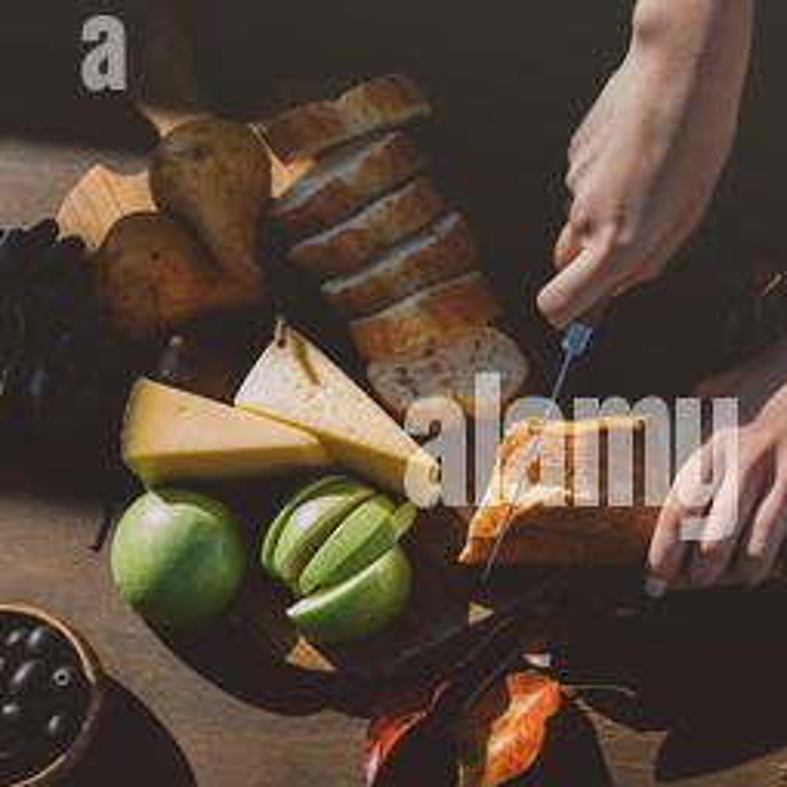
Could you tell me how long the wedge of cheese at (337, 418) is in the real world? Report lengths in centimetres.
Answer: The physical length of the wedge of cheese at (337, 418) comes to roughly 12.2 centimetres.
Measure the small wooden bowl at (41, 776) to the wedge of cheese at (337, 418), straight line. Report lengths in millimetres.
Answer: The small wooden bowl at (41, 776) and the wedge of cheese at (337, 418) are 238 millimetres apart.
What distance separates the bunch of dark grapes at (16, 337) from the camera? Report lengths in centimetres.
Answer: The camera sees the bunch of dark grapes at (16, 337) at a depth of 79.8 centimetres.
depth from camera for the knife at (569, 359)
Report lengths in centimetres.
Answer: The knife at (569, 359) sits 77.7 centimetres from the camera.
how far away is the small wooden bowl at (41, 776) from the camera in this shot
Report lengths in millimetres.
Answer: The small wooden bowl at (41, 776) sits 735 millimetres from the camera.
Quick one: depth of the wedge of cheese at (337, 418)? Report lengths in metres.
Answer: The depth of the wedge of cheese at (337, 418) is 0.778 metres.
